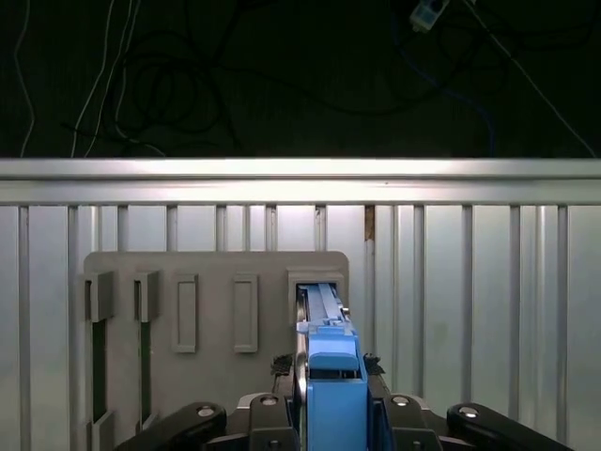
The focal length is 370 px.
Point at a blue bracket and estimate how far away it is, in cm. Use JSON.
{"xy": [336, 390], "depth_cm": 12.7}
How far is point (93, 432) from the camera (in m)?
0.267
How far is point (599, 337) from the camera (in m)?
0.301
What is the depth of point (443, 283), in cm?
30.1
